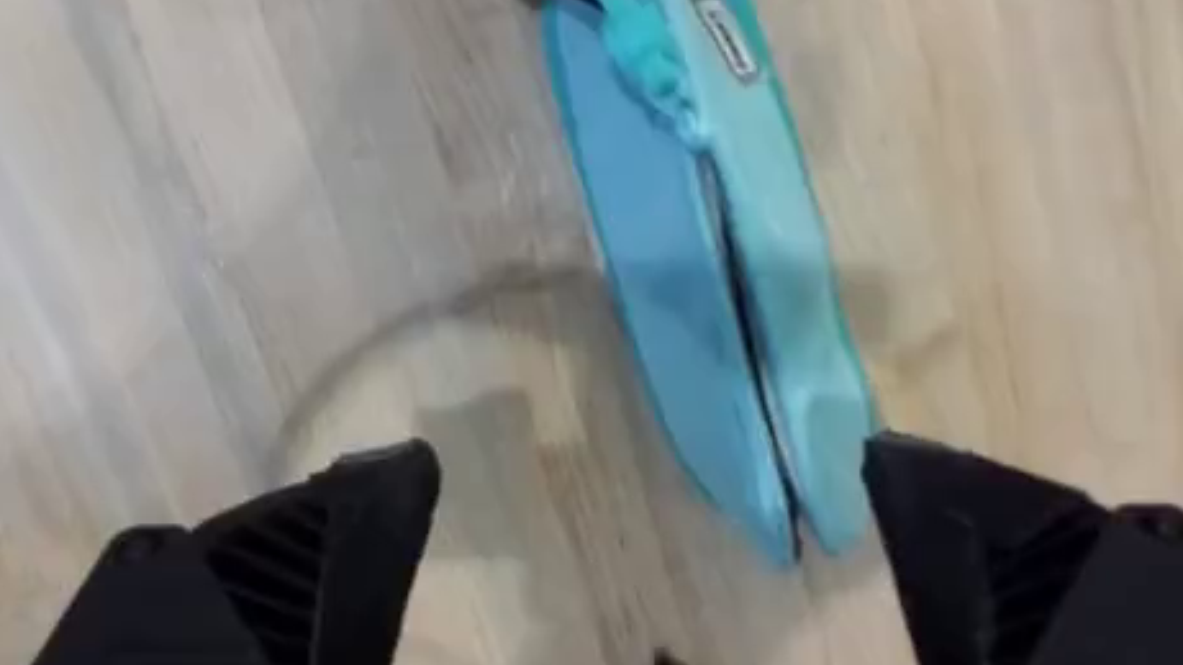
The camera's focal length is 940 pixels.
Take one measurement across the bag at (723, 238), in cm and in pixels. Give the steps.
Real size ≈ 7.7 cm
Edge pixels: (607, 273), (816, 211)
Size in pixels = √((816 − 607)² + (273 − 211)²) = 218 px
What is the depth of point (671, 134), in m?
0.281
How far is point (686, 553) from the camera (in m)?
0.395
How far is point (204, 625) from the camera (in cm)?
12.5
